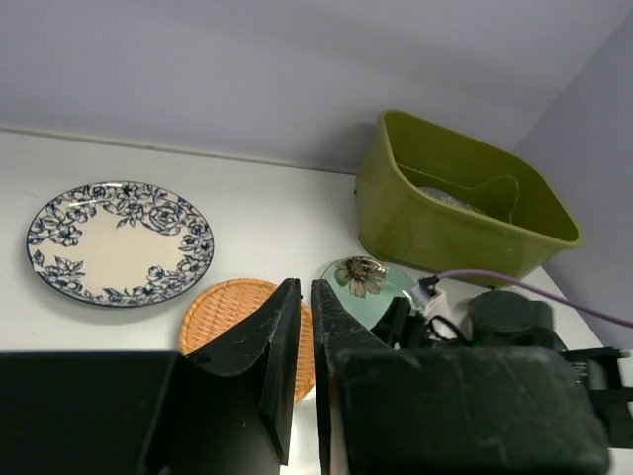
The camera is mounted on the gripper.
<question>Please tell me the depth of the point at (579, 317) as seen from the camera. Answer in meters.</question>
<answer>approx. 0.792 meters</answer>
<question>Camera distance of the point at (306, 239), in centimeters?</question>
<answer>approx. 64.1 centimeters</answer>
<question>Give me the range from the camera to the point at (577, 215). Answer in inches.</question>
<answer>approx. 32.7 inches</answer>
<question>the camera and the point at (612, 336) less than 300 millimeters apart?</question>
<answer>no</answer>
